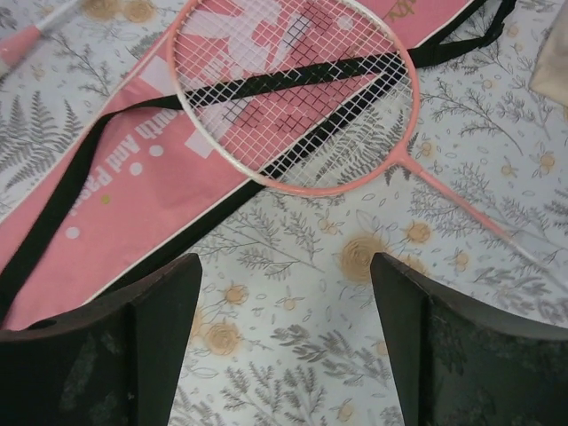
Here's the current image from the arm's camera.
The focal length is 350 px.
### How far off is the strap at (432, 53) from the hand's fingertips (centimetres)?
29.0 centimetres

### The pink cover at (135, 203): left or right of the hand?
left

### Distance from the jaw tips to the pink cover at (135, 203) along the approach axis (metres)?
0.123 metres

